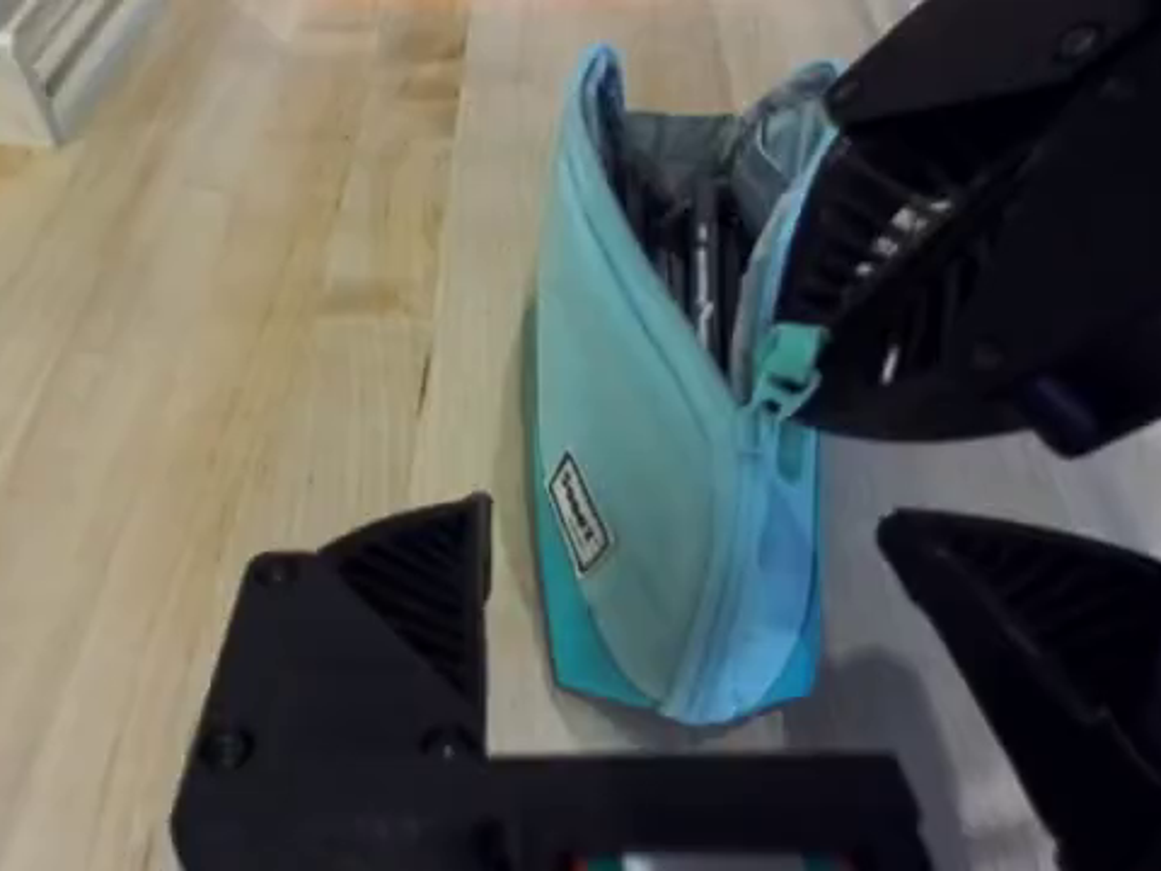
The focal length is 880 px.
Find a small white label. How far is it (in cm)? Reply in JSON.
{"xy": [588, 535], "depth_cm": 24.6}
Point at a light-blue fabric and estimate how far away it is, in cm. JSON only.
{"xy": [695, 596], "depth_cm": 20.9}
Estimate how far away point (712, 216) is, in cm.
33.2
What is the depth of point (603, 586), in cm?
24.0
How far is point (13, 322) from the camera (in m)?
0.343
